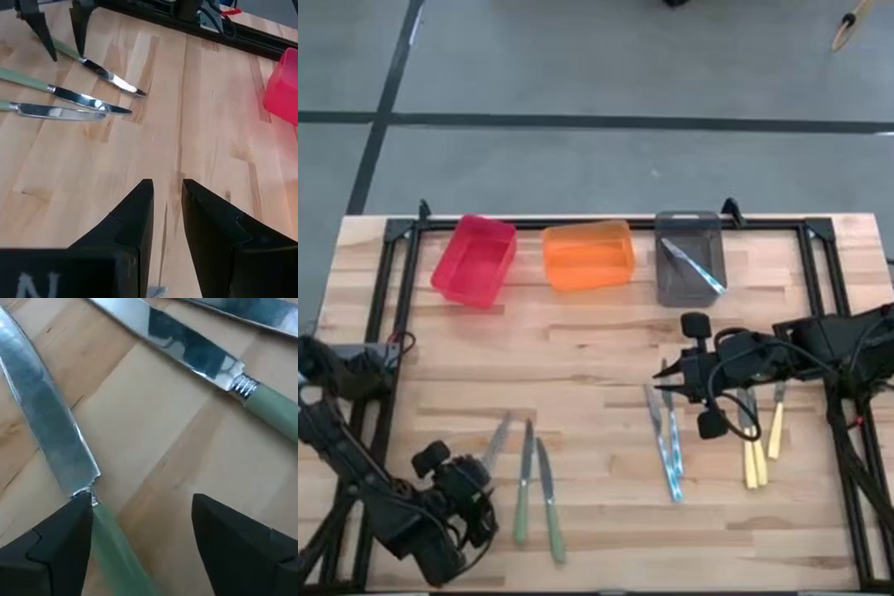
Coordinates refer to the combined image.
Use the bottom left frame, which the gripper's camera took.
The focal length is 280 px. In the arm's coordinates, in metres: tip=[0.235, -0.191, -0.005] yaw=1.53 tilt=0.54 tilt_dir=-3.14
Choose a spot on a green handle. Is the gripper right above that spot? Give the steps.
Green handle: at (116, 552)
Going straight down, the gripper lands at: (142, 505)
Gap right in the image ≈ -0.010 m
Gap up in the image ≈ -0.019 m
Image right, in the arm's axes = (cos(yaw), sin(yaw)) = (cos(1.53), sin(1.53)) = (0.041, 0.999)
Image up, in the arm's axes = (-sin(yaw), cos(yaw)) = (-0.999, 0.041)
Move = gap right × image right + gap up × image up = -0.010 × (0.041, 0.999) + (-0.019) × (-0.999, 0.041) = (0.019, -0.011) m
New position = tip + move = (0.235, -0.191) + (0.019, -0.011) = (0.254, -0.202) m
Length of the move = √(0.019² + (-0.011)²) = 0.022 m
Lined up (within 0.02 m)? 0.022 ≥ 0.02, so no
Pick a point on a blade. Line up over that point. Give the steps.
Blade: at (41, 411)
Going straight down, the gripper lands at: (142, 505)
Gap right in the image ≈ -0.044 m
Gap up in the image ≈ 0.040 m
Image right, in the arm's axes = (cos(yaw), sin(yaw)) = (cos(1.53), sin(1.53)) = (0.041, 0.999)
Image up, in the arm's axes = (-sin(yaw), cos(yaw)) = (-0.999, 0.041)
Move = gap right × image right + gap up × image up = -0.044 × (0.041, 0.999) + 0.040 × (-0.999, 0.041) = (-0.042, -0.042) m
New position = tip + move = (0.235, -0.191) + (-0.042, -0.042) = (0.193, -0.233) m
Length of the move = √((-0.042)² + (-0.042)²) = 0.059 m
Lined up already (within 0.02 m)? 0.059 ≥ 0.02, so no
